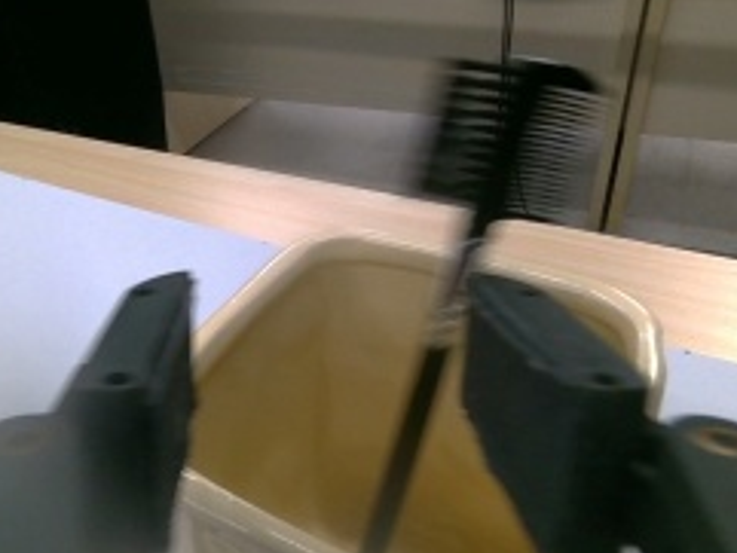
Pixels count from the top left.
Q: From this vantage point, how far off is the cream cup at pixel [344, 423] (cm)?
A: 18.8 centimeters.
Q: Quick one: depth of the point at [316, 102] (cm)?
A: 159.5 centimeters or so.
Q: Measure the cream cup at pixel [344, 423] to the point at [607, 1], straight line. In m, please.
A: 1.256 meters or so.
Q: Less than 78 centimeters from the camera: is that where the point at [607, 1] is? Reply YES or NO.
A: NO.
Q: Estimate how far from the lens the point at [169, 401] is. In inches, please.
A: Looks like 2.9 inches.
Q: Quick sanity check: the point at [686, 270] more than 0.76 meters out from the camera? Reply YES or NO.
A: NO.
